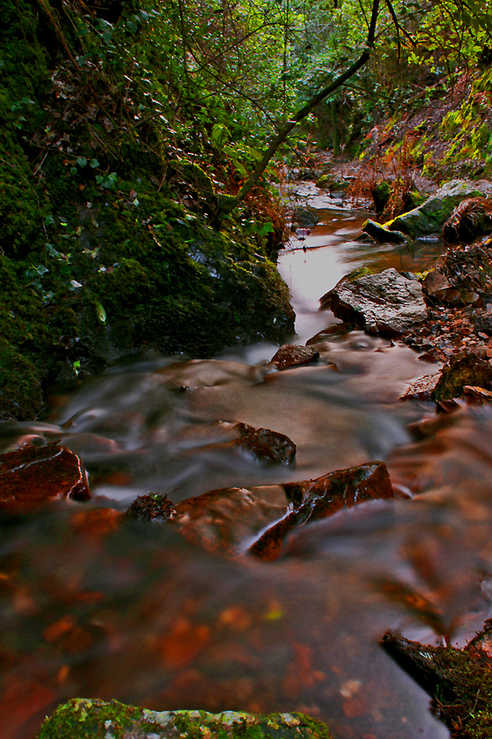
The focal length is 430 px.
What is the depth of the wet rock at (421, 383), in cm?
428.5
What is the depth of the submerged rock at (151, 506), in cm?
266.4
